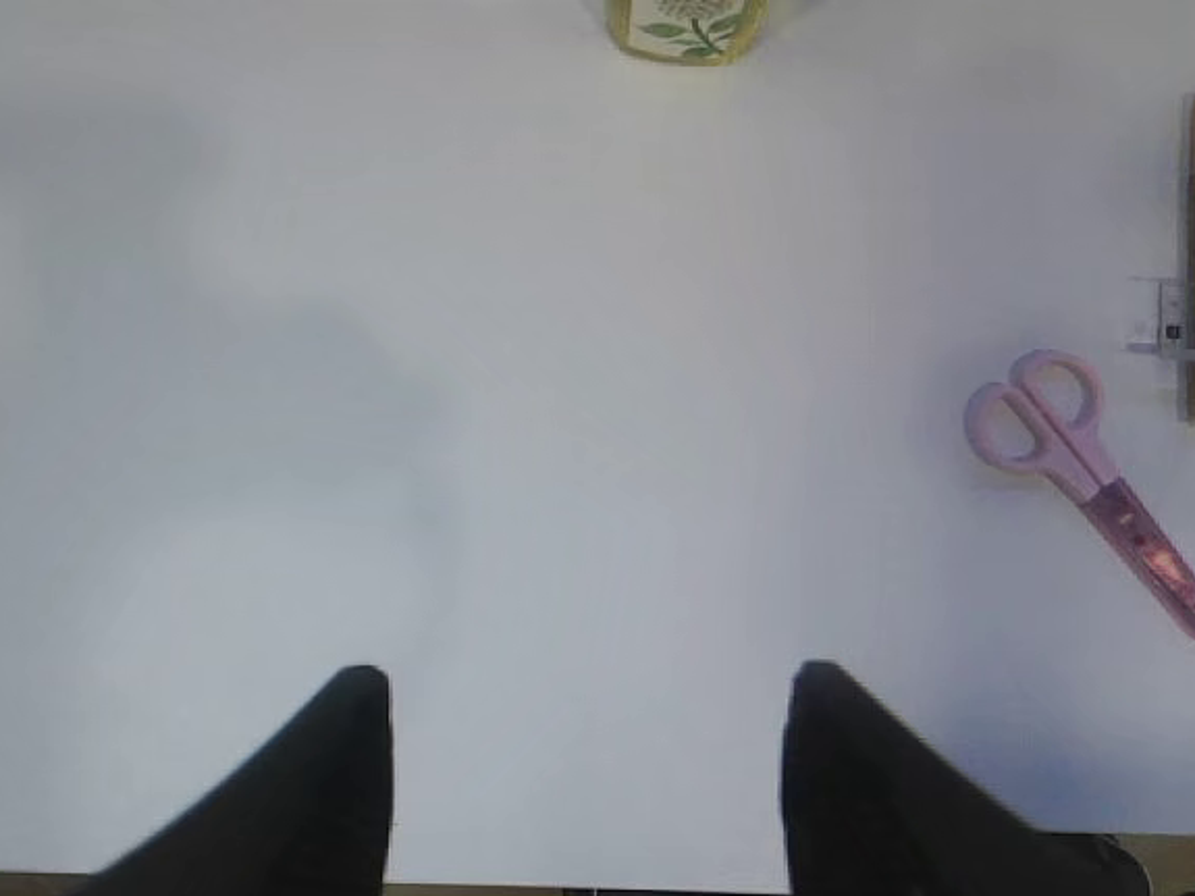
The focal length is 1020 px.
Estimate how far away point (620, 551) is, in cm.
38.6
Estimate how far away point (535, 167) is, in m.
0.400
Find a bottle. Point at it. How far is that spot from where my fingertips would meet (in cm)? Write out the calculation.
Where the fingertips would meet: pixel (589, 735), depth ≈ 12.0 cm
Bottle: pixel (697, 32), depth ≈ 37.7 cm
Forward = object depth − fingertip depth = 37.7 − 12.0 = 25.7 cm
Right of the fingertips ≈ 4.4 cm
Down from the fingertips ≈ -19.1 cm
Total distance = √(forward² + right² + down²) = √(25.7² + 4.4² + (-19.1)²) = 32.3 cm
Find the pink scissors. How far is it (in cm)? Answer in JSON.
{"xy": [1065, 452], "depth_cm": 38.9}
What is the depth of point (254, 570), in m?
0.383
